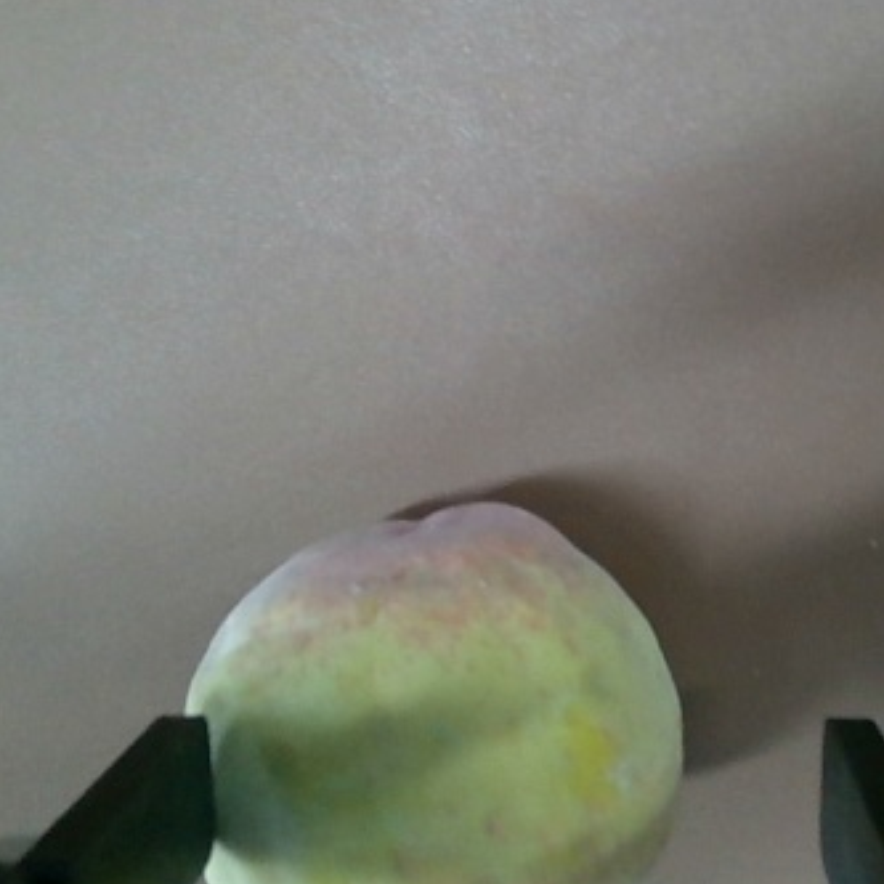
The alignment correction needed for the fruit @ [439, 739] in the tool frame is 11 mm left and 11 mm up.
